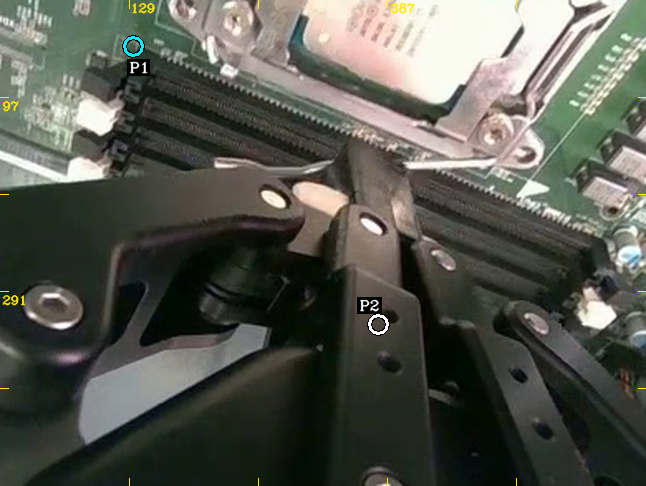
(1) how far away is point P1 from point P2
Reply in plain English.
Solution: roughly 11.7 cm
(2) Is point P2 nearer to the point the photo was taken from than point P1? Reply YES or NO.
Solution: YES.
